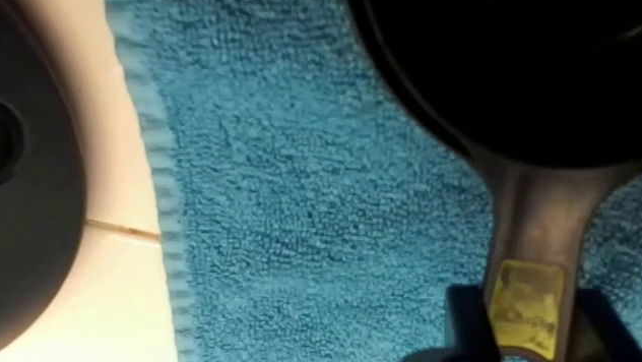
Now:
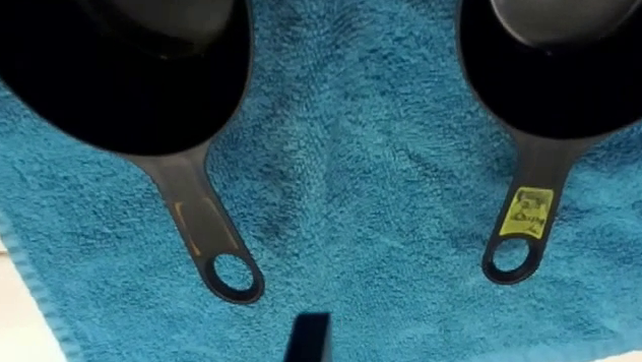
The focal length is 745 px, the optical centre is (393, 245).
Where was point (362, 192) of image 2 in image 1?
out of view
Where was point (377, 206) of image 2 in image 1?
out of view
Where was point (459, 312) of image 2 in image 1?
out of view
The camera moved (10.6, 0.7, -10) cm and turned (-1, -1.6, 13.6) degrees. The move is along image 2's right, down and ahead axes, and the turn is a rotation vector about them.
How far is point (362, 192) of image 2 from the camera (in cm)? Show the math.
In image 1: out of view, so can't triangulate
Depth by eye ~ 30.8 cm
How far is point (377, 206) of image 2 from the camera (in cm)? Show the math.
In image 1: out of view, so can't triangulate
Depth by eye ~ 31.3 cm
